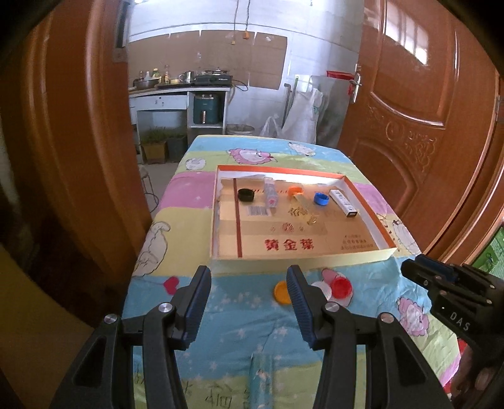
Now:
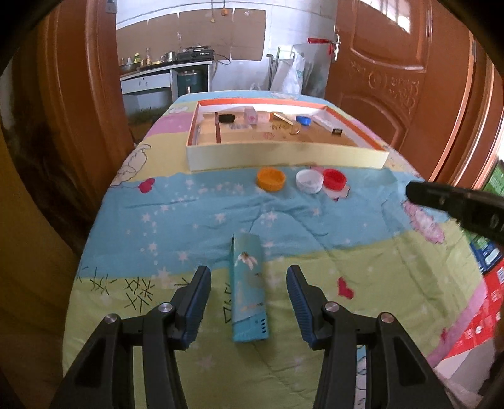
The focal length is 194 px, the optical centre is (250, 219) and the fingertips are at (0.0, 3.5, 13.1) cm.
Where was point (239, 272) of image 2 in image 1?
[256, 383]
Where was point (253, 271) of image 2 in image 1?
[266, 383]
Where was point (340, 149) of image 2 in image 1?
[352, 255]
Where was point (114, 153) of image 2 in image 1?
[130, 227]
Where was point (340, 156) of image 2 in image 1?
[351, 258]
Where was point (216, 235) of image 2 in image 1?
[238, 347]
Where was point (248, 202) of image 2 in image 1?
[265, 317]
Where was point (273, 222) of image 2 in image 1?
[283, 337]
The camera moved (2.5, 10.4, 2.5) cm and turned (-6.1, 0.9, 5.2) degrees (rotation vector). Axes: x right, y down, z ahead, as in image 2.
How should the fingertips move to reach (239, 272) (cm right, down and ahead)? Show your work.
Match in image 1: (256, 383)
Lens distortion: too large to triangulate
Estimated depth ≈ 12.7 cm
Right of the camera = (x - centre x) * depth / focal length = (239 - 250) * 12.7 / 194 = -0.7 cm
Down from the camera = (y - centre y) * depth / focal length = (272 - 219) * 12.7 / 194 = 3.5 cm
Offset = (right, down, depth) - fingertips = (-0.7, 3.5, 12.7) - (0.0, 3.5, 13.1) = (-0.7, 0.0, -0.4) cm
Is that point where the fingertips would close? yes
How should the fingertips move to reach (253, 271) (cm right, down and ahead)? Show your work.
Match in image 1: (266, 383)
Lens distortion: too large to triangulate
Estimated depth ≈ 12.9 cm
Right of the camera = (x - centre x) * depth / focal length = (253 - 250) * 12.9 / 194 = 0.2 cm
Down from the camera = (y - centre y) * depth / focal length = (271 - 219) * 12.9 / 194 = 3.5 cm
Offset = (right, down, depth) - fingertips = (0.2, 3.5, 12.9) - (0.0, 3.5, 13.1) = (0.2, 0.0, -0.2) cm
Is that point where the fingertips would close? yes
